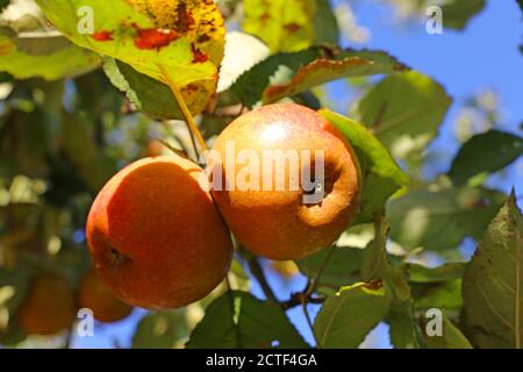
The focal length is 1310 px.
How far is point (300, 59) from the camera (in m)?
0.67
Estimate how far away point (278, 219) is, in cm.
55.1
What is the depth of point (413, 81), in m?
0.79
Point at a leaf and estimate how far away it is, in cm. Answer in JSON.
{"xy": [308, 72], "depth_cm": 61.8}
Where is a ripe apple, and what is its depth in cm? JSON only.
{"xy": [286, 204], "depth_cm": 54.8}
